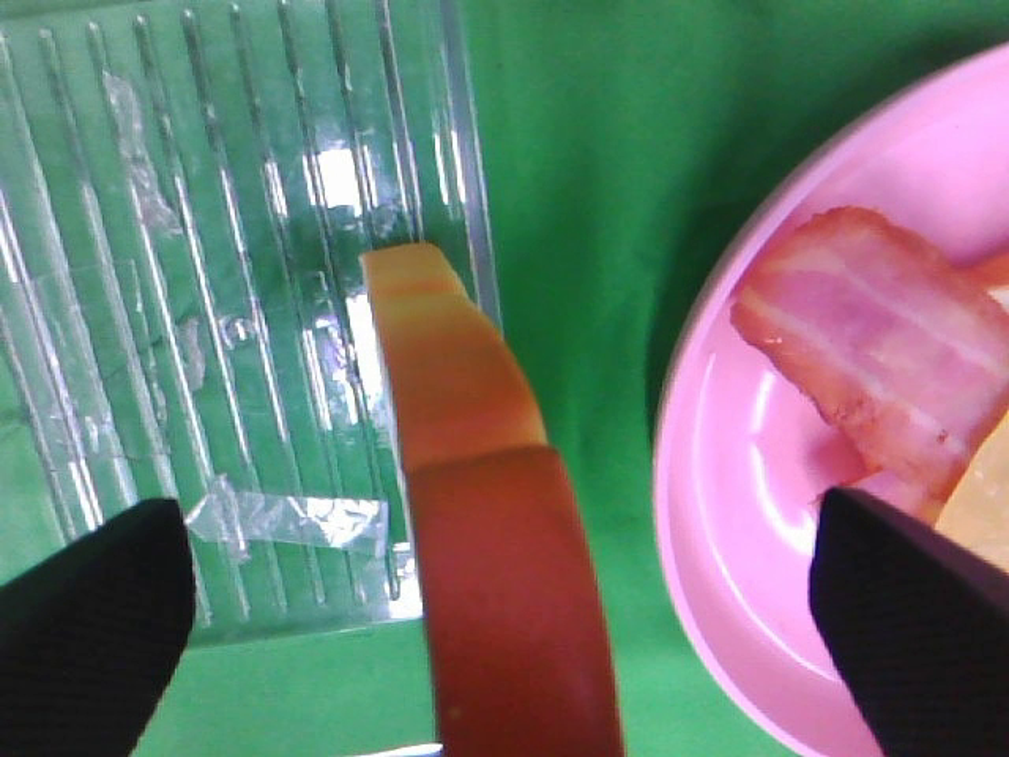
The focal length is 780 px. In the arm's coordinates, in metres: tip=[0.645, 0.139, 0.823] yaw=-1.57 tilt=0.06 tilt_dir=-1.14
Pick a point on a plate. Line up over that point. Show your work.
Plate: at (748, 453)
Going straight down, the gripper lands at: (477, 350)
Error right in the image ≈ 0.072 m
Error up in the image ≈ -0.025 m
Image right, in the arm's axes = (cos(yaw), sin(yaw)) = (cos(-1.57), sin(-1.57)) = (0.001, -1.000)
Image up, in the arm's axes = (-sin(yaw), cos(yaw)) = (1.000, 0.001)
Move = error right * image right + error up * image up = 0.072 * (0.001, -1.000) + (-0.025) * (1.000, 0.001) = (-0.025, -0.072) m
Target = tip + move = (0.645, 0.139) + (-0.025, -0.072) = (0.620, 0.067) m
Distance to move = sqrt((-0.025)^2 + (-0.072)^2) = 0.076 m
Lined up to begin with (within 0.02 m)? 0.076 >= 0.02, so no
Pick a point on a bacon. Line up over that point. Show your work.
Bacon: at (894, 339)
Going straight down, the gripper lands at: (477, 350)
Error right in the image ≈ 0.096 m
Error up in the image ≈ 0.012 m
Image right, in the arm's axes = (cos(yaw), sin(yaw)) = (cos(-1.57), sin(-1.57)) = (0.001, -1.000)
Image up, in the arm's axes = (-sin(yaw), cos(yaw)) = (1.000, 0.001)
Move = error right * image right + error up * image up = 0.096 * (0.001, -1.000) + 0.012 * (1.000, 0.001) = (0.012, -0.096) m
Target = tip + move = (0.645, 0.139) + (0.012, -0.096) = (0.657, 0.043) m
Distance to move = sqrt(0.012^2 + (-0.096)^2) = 0.097 m
Lined up to begin with (within 0.02 m)? 0.097 >= 0.02, so no
